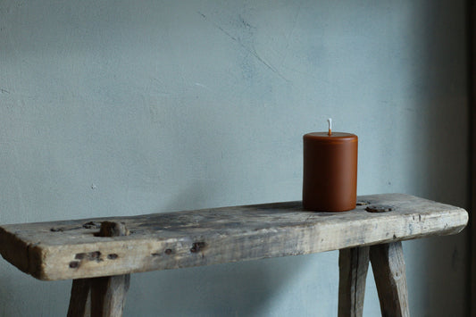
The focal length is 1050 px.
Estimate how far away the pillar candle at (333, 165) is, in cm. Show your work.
Opposite edges: (330, 118), (329, 212)
Actual size ~ 11.5 cm
Size in pixels = sqrt((330 - 329)**2 + (212 - 118)**2) = 94 px
Depth = focal length * actual size / size in pixels = 1050 * 11.5 / 94 = 128.5 cm
